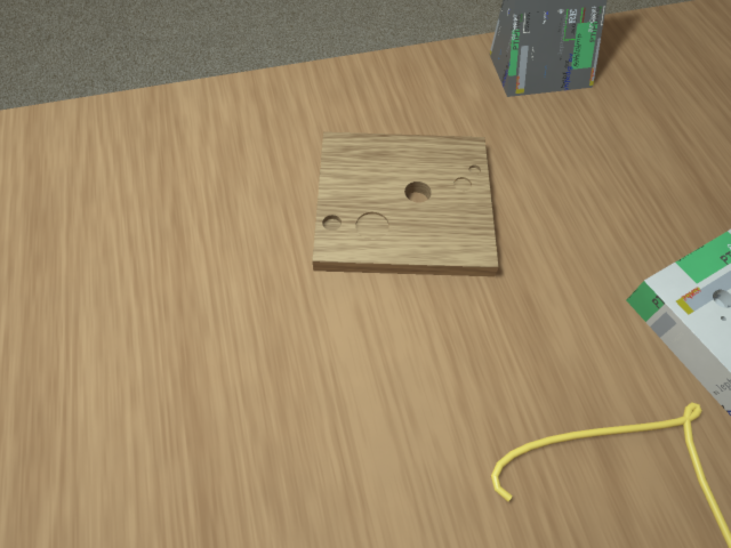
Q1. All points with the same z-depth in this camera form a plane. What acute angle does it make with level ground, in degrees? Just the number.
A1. 30

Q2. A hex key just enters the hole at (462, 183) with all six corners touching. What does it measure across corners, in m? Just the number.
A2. 0.018

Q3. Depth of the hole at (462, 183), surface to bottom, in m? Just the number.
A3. 0.003

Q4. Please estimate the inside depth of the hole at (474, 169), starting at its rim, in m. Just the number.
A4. 0.004

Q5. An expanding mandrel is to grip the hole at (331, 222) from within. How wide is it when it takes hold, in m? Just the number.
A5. 0.019

